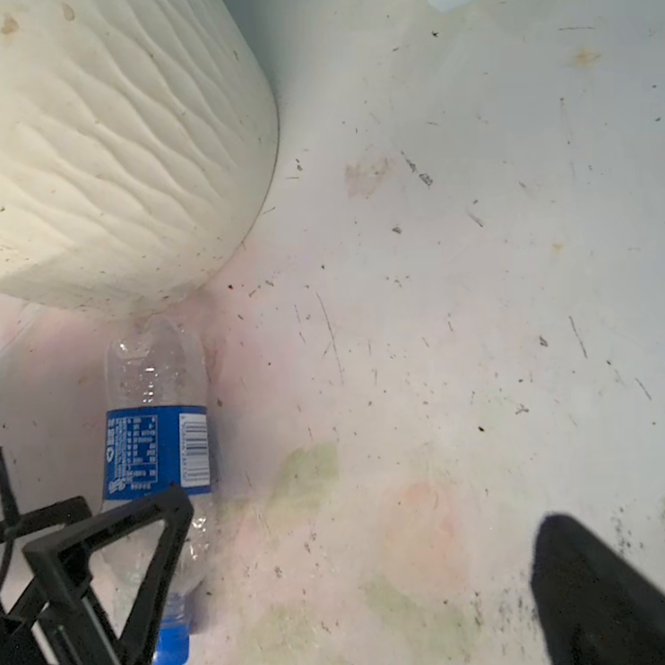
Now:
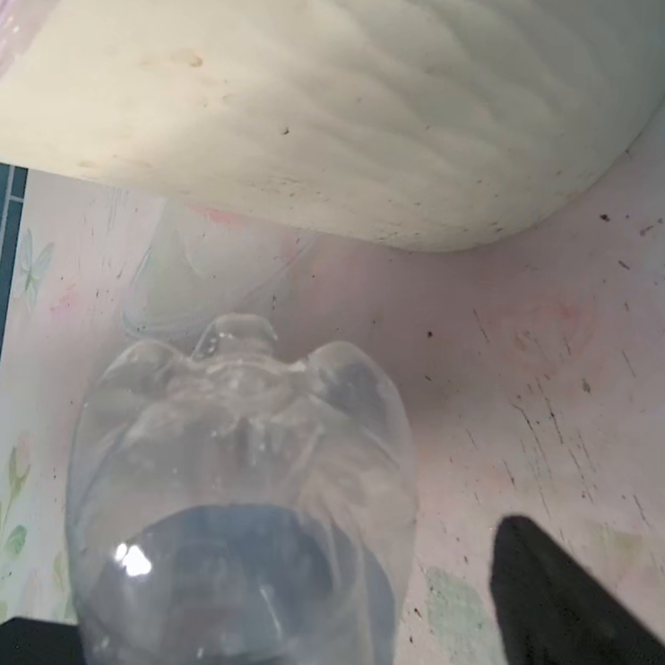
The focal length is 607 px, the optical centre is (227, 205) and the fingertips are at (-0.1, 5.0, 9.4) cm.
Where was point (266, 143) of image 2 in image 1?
out of view
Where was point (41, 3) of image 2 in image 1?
out of view
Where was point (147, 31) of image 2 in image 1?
out of view
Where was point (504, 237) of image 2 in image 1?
[170, 304]
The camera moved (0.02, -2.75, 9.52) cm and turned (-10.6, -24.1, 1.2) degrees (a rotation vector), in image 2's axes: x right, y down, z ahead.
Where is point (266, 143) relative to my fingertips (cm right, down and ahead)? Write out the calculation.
Match in image 1: out of view, so can't triangulate
Depth by eye: about 17.6 cm
Right of the camera = (x - centre x) * depth / focal length = (266 - 227) * 17.6 / 607 = 1.1 cm
Down from the camera = (y - centre y) * depth / focal length = (143 - 205) * 17.6 / 607 = -1.8 cm
From the fingertips = (right, down, depth) - fingertips = (1.1, -1.8, 17.6) - (-0.1, 5.0, 9.4) = (1.2, -6.8, 8.2) cm
Would closing now pinch that exact spot? no
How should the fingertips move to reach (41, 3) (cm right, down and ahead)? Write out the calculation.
Match in image 1: out of view, so can't triangulate
Depth by eye: about 11.8 cm
Right of the camera: about -3.6 cm
Down from the camera: about -3.7 cm
From the fingertips = (right, down, depth) - fingertips = (-3.6, -3.7, 11.8) - (-0.1, 5.0, 9.4) = (-3.5, -8.7, 2.4) cm
Would closing now pinch that exact spot? no
